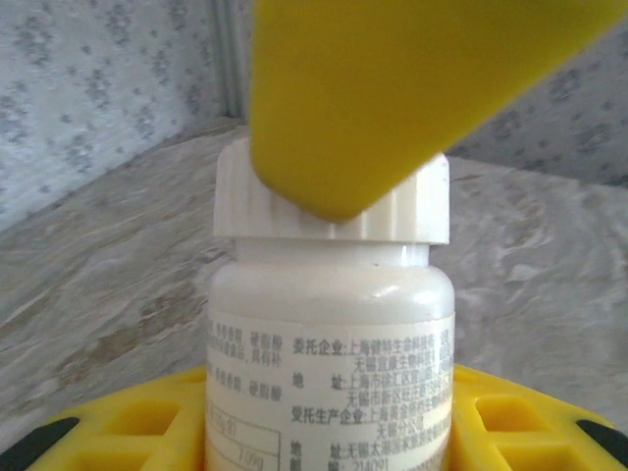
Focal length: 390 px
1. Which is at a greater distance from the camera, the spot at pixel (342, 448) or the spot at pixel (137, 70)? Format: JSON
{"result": "spot at pixel (137, 70)"}
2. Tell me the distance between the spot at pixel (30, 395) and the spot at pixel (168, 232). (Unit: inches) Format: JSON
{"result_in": 7.5}
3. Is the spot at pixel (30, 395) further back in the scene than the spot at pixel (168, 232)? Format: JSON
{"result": false}
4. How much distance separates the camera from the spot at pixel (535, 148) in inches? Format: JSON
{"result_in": 22.8}
